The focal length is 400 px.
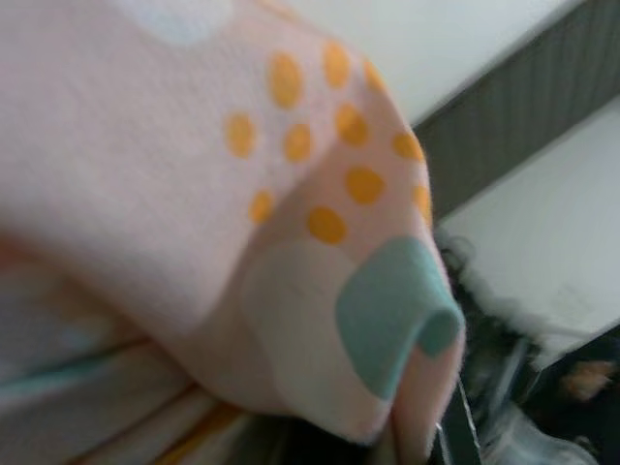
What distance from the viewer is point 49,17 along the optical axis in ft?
0.302

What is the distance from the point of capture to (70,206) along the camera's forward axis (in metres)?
0.094

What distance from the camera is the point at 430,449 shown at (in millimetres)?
63

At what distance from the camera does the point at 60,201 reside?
0.094 m

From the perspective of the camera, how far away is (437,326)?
64 millimetres

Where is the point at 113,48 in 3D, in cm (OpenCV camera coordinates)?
(-5.0, -4.6, 9.8)

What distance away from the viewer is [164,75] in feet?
0.331

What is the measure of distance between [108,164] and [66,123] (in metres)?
0.013

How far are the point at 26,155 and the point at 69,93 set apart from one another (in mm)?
18

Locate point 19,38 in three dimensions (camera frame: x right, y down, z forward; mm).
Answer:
(-68, -45, 91)

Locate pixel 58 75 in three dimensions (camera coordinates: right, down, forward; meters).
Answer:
(-0.061, -0.038, 0.094)

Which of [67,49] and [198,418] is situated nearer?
[198,418]

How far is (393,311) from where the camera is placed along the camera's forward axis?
70 mm

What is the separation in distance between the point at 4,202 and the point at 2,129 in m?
0.017

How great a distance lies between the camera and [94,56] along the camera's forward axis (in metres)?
0.097

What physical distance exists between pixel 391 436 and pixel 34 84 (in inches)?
4.25

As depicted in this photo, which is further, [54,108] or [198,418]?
[54,108]

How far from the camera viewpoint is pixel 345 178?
69 mm
